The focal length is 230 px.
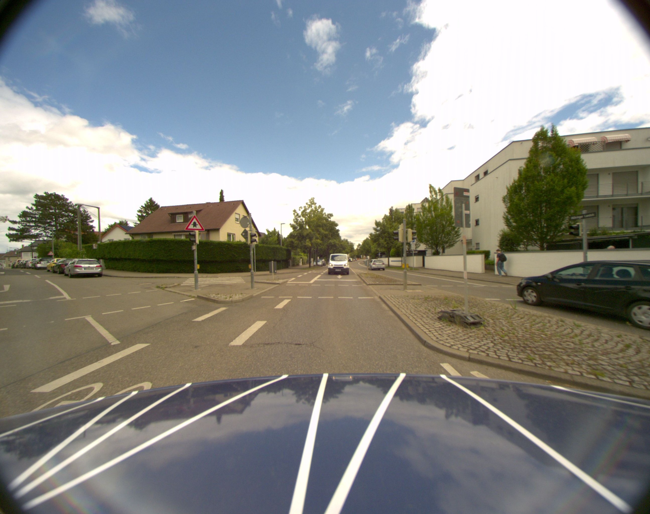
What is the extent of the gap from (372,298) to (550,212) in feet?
46.0

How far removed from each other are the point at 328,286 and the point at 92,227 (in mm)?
77810

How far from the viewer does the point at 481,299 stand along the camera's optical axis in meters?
8.95

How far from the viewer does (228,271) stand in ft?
70.9

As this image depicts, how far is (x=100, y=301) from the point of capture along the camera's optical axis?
923 cm

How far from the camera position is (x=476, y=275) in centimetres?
1831

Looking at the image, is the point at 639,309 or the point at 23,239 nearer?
the point at 639,309

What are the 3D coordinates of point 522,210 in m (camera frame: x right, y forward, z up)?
(13.40, 15.60, 3.36)

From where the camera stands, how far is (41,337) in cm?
517

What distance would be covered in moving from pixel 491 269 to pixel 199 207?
3625 cm

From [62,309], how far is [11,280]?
15.1 metres

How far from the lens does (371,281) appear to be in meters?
14.8

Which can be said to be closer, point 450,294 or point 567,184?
point 450,294

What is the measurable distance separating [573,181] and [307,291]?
1793cm

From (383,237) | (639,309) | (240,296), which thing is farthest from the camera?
(383,237)

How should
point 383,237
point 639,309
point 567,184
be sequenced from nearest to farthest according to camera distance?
point 639,309, point 567,184, point 383,237

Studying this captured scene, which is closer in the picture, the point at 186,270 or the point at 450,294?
the point at 450,294

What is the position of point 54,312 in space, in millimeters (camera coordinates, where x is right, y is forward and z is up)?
(-8969, 7525, -1730)

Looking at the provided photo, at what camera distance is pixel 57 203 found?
55352mm

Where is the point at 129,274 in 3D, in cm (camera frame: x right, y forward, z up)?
(-1680, 1945, -132)

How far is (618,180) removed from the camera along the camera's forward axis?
20.3 meters

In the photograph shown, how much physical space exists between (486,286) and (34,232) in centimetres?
9169

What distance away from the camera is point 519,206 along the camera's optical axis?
15876 millimetres
